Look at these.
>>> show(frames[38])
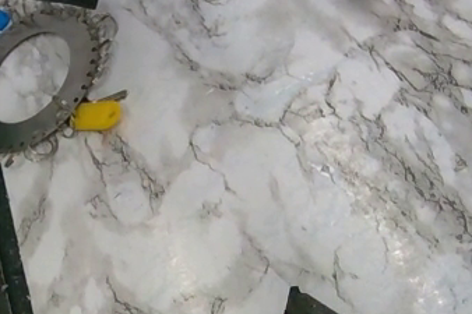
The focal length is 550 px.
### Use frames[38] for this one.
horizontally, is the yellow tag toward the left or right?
left

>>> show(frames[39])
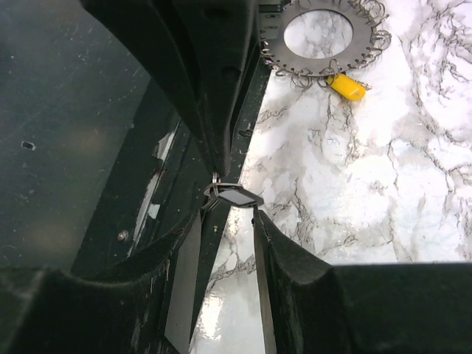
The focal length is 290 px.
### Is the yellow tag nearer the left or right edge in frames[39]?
right

